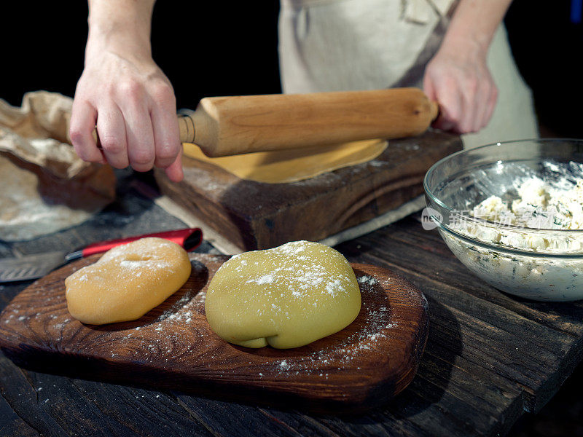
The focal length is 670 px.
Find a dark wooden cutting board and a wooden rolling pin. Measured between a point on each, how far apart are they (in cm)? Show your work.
Dark wooden cutting board: pixel (307, 197), depth ≈ 72.2 cm
Wooden rolling pin: pixel (303, 119), depth ≈ 75.9 cm
Offset in the image plane ≈ 9.0 cm
Depth offset = 75.9 - 72.2 = 3.7 cm
Distance = √(offset in the image plane² + depth offset²) = √(9.0² + 3.7²) = 9.7 cm
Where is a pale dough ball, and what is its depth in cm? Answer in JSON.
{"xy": [282, 296], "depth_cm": 54.7}
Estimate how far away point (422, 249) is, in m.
0.710
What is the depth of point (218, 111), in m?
0.712
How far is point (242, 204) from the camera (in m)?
0.721
